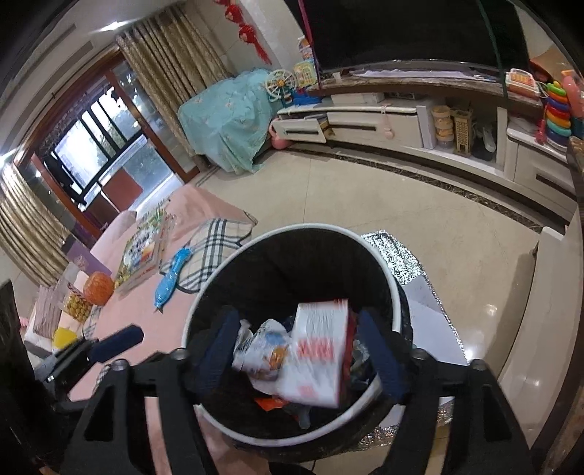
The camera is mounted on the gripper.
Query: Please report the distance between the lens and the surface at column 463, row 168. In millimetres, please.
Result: It's about 715mm away.
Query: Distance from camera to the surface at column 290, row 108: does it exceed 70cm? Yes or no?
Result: yes
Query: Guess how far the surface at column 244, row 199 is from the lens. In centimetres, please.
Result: Roughly 146.6cm.
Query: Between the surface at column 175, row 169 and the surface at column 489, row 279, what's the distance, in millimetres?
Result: It comes to 2946mm.
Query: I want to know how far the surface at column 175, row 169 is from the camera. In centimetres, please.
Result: 230.5cm from the camera.
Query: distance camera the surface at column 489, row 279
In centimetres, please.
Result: The surface at column 489, row 279 sits about 51.1cm away.
